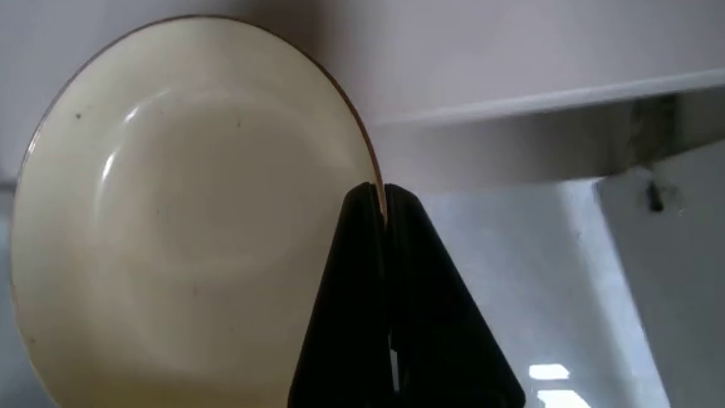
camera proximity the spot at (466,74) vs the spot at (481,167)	The spot at (466,74)
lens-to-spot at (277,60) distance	137 millimeters
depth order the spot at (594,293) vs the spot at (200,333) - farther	The spot at (594,293)
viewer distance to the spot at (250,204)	153 millimeters
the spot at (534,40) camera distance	160 millimeters
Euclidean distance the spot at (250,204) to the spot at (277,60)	52 millimeters
